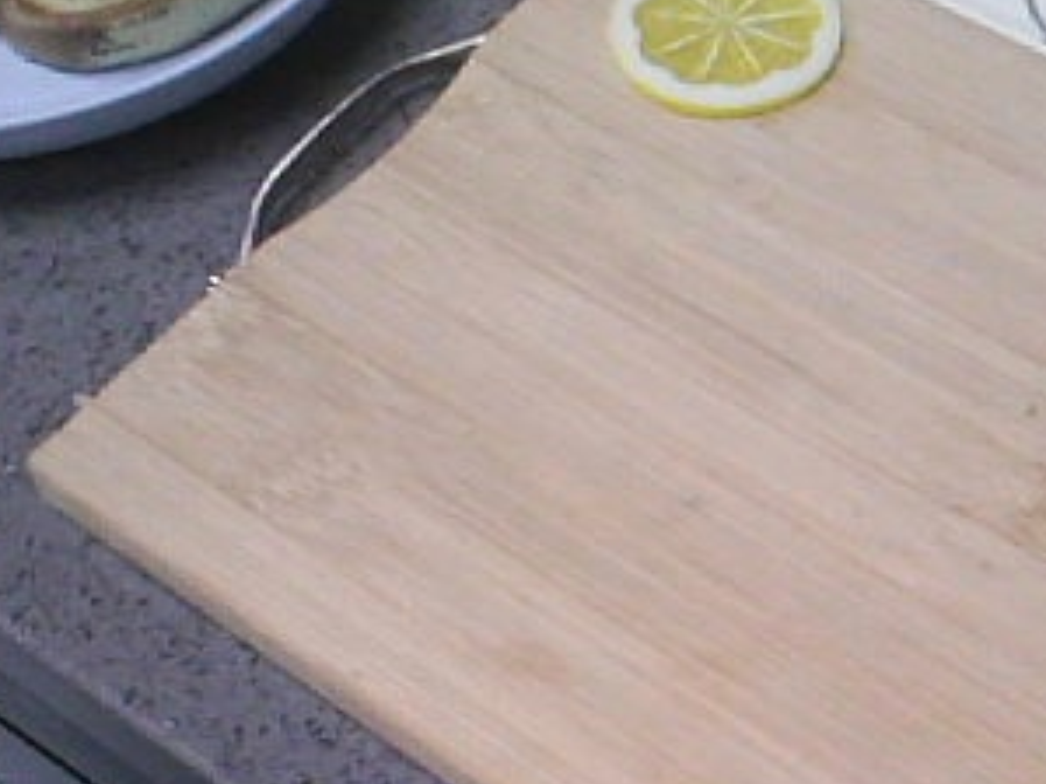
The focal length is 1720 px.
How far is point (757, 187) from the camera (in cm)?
41.3
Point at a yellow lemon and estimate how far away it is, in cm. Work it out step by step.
Location: (718, 29)
Edge pixels: (610, 31), (841, 31)
Apparent size = 841 - 610 = 231 px
Physical size ~ 5.8 cm
Depth = focal length * physical size / apparent size = 1720 * 5.8 / 231 = 43.2 cm
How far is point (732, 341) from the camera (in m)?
0.391
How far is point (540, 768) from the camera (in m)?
0.341
